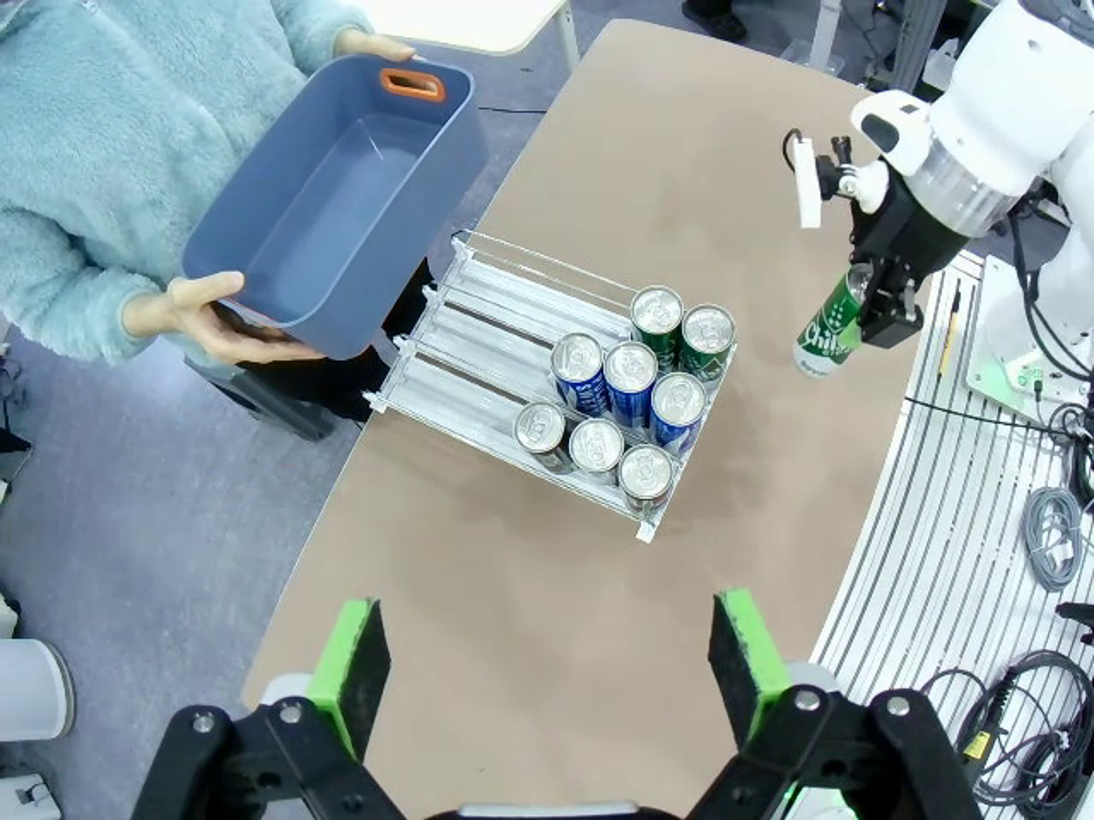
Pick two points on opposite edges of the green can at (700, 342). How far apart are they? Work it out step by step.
Physical span ≈ 4.8 cm
Edges: (683, 341), (732, 344)
Span in pixels = √((732 − 683)² + (344 − 341)²) = 49 px
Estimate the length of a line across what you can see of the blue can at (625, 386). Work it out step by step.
Physical span ≈ 4.1 cm
Edges: (607, 386), (652, 386)
Span in pixels = 652 − 607 = 45 px
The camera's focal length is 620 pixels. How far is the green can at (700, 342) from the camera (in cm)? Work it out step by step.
Depth = focal length × physical span / span in pixels = 620 × 4.8 / 49 = 60.7 cm
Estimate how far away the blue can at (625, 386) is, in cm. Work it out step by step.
Depth = focal length × physical span / span in pixels = 620 × 4.1 / 45 = 56.5 cm
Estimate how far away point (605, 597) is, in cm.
65.7
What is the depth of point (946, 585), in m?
0.710
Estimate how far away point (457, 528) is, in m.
0.702
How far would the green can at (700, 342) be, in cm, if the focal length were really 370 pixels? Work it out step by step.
Depth = focal length × physical span / span in pixels = 370 × 4.8 / 49 = 36.2 cm
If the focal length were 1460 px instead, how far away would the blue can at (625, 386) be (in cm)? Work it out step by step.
Depth = focal length × physical span / span in pixels = 1460 × 4.1 / 45 = 133.0 cm
